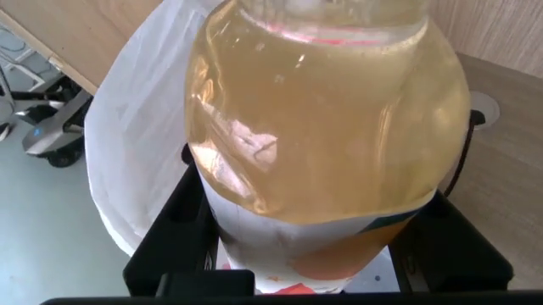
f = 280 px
Q1. How far is the point at (62,150) from where the picture was taken?
A1. It's roughly 1519mm from the lens.

Q2. how far apart the point at (164,52) and the point at (62,150)
A2. Best guess: 1617mm.

Q3. The point at (39,160) — depth?
A3. Estimated at 1740mm.

Q4. I'd like the distance from the camera to the point at (164,52).
A4. Depth: 286mm.

Q5. How far does the point at (83,36) sit from the point at (523,76)?
A5. That's roughly 714mm.

Q6. Say which is nearer to the lens: the point at (523,76) or the point at (42,212).
A6. The closer one is the point at (523,76).

Q7. need distance the point at (39,160) to the point at (42,212)
A7. roughly 415mm

Q8. Estimate the camera's range to the point at (508,159).
A8. About 303mm from the camera.

